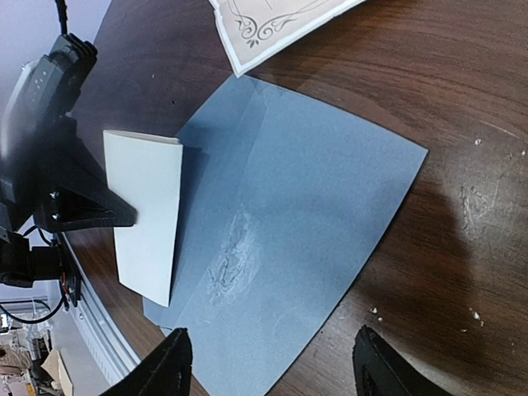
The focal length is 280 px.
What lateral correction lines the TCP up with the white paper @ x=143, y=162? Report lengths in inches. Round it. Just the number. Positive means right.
-3
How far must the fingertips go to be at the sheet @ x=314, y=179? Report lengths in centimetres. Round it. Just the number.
8
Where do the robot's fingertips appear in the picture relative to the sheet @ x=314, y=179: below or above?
below
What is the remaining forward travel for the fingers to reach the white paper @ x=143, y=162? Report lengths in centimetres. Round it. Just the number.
9
